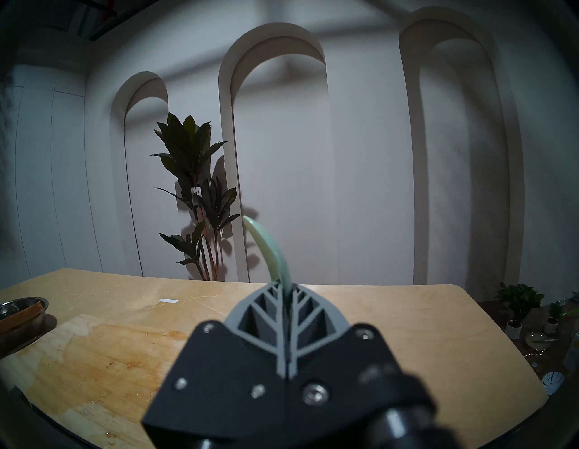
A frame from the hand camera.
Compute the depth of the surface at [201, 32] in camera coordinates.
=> 152.0 centimeters
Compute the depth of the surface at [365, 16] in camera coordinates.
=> 122.9 centimeters
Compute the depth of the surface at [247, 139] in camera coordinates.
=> 176.3 centimeters
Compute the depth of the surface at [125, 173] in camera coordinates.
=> 209.7 centimeters
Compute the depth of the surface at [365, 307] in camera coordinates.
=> 32.9 centimeters
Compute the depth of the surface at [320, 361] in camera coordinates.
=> 6.1 centimeters
